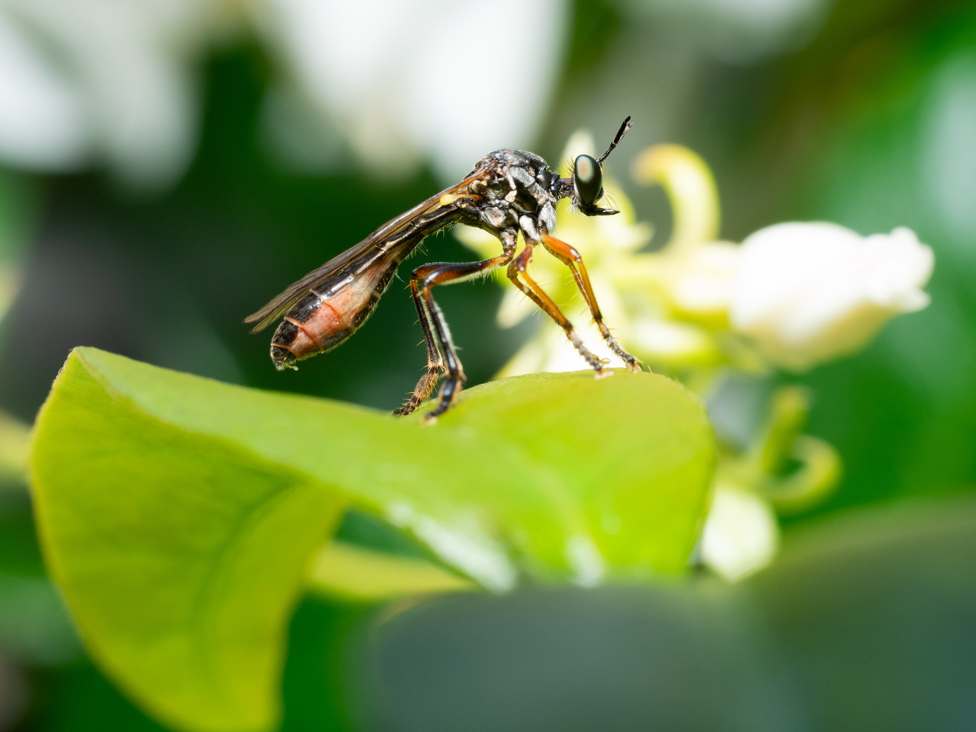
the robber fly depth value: 6 cm
